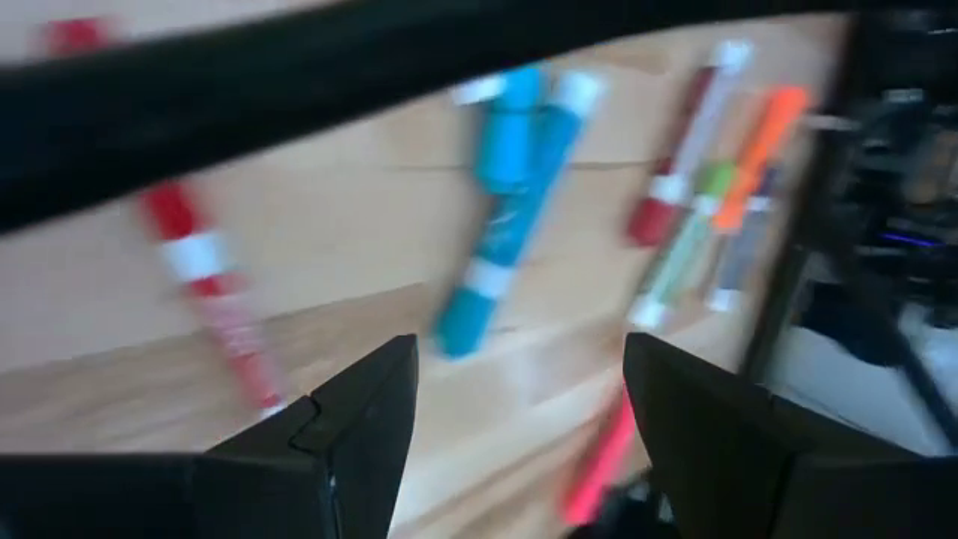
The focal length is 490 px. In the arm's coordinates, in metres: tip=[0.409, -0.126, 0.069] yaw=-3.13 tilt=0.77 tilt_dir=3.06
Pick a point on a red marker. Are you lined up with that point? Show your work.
Red marker: pixel (656, 210)
Where the gripper would land if lowered straight down: (352, 265)
Error right in the picture: about 0.174 m
Error up in the picture: about -0.013 m, ignoring height (the point only appears above the landing spot because of the viewpoint)
Picture right, in the arm's axes = (cos(yaw), sin(yaw)) = (cos(-3.13), sin(-3.13)) = (-1.000, -0.012)
Picture up, in the arm's axes = (-sin(yaw), cos(yaw)) = (0.012, -1.000)
Move = error right * picture right + error up * picture up = 0.174 * (-1.000, -0.012) + (-0.013) * (0.012, -1.000) = (-0.174, 0.011) m
Goal = tip + move = (0.409, -0.126) + (-0.174, 0.011) = (0.235, -0.115) m
Distance to move = sqrt((-0.174)^2 + 0.011^2) = 0.174 m
Lined up (within 0.02 m)? 0.174 >= 0.02, so no
